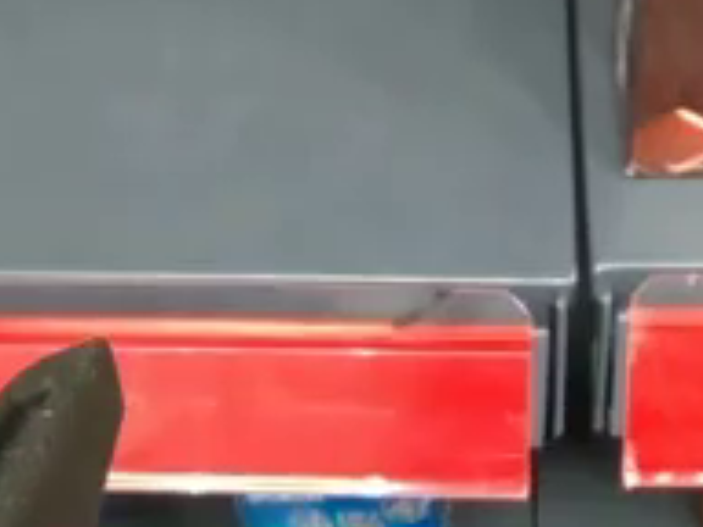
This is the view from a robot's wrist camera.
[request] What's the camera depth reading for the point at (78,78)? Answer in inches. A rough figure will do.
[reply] 12 in.
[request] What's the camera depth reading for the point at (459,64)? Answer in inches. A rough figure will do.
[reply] 11 in.
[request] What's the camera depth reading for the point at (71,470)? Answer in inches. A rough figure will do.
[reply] 4 in.
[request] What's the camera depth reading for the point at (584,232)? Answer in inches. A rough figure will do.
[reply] 10 in.
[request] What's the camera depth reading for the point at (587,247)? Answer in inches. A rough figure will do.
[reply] 10 in.
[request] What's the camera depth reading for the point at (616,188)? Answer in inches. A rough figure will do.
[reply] 10 in.
